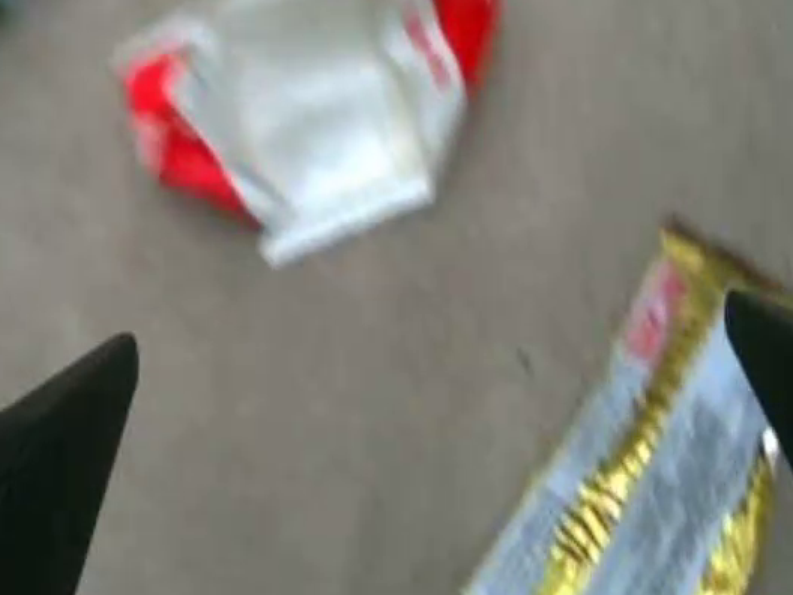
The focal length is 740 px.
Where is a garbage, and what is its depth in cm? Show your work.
Location: (298, 98)
Edges: (148, 168), (493, 26)
Apparent size = √((493 - 148)² + (168 - 26)²) = 373 px
Physical size ≈ 14.1 cm
Depth = focal length · physical size / apparent size = 740 · 14.1 / 373 = 28.0 cm
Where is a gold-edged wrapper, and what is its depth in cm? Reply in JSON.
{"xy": [587, 516], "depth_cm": 23.6}
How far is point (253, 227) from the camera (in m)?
0.299
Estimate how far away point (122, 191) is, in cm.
31.0
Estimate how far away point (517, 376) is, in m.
0.269
